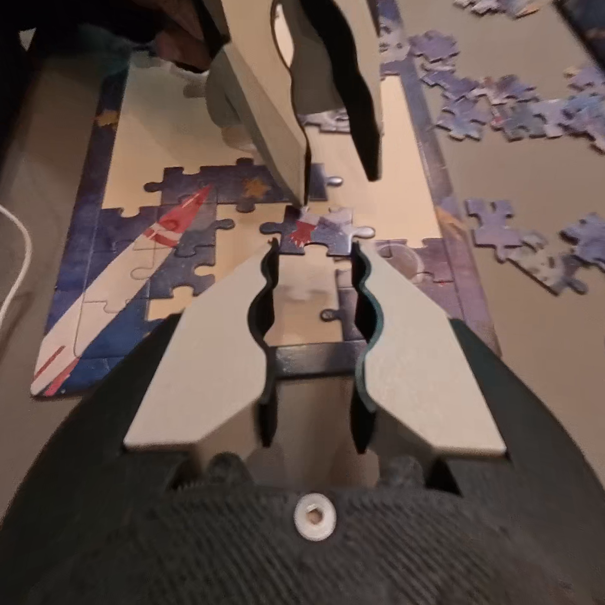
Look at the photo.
Depth check: which is nearer the camera, the spot at pixel <333, 72> or the spot at pixel <60, 249>?
A: the spot at pixel <333, 72>
B: the spot at pixel <60, 249>
=> A
Camera distance of the spot at pixel <71, 11>?
A: 217 millimetres
B: 1979 millimetres
C: 454 millimetres
D: 948 millimetres
=> A
whether the spot at pixel <570, 87> is farther from the viewer than the spot at pixel <361, 423>
A: Yes
B: No
=> A
How far off is the spot at pixel <351, 40> from whoever took this picture?
A: 145 millimetres
B: 236 millimetres
=> A
200 millimetres: is the spot at pixel <384, 275> farther than that from the camera?
A: Yes
B: No
=> B
Report the point-to-point distance between the spot at pixel <71, 11> and the spot at pixel <60, 249>.
A: 701 millimetres
B: 341 millimetres
C: 80 millimetres
D: 165 millimetres
=> D
